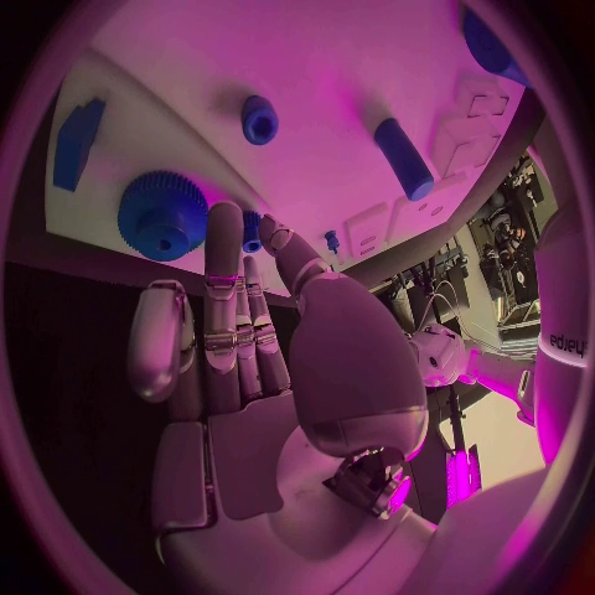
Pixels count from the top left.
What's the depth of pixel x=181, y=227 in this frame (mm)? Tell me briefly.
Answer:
I'd say 81 millimetres.
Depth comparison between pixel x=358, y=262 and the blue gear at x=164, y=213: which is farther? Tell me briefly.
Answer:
That's pixel x=358, y=262.
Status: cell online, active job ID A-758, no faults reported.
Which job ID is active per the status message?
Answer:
The active job ID is A-758.
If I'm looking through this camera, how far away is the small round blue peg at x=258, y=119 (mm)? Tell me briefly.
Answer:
Roughly 44 millimetres.
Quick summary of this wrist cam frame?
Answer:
A robotic hand reaches toward a pale work surface holding blue gears, pegs and other blue parts, all under pink-purple light.
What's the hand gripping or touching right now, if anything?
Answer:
Possibly a small blue part at the fingertips
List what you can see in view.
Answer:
robot hand, blue gear, blue cylinders, blue block, pale work surface, robot arm, cables
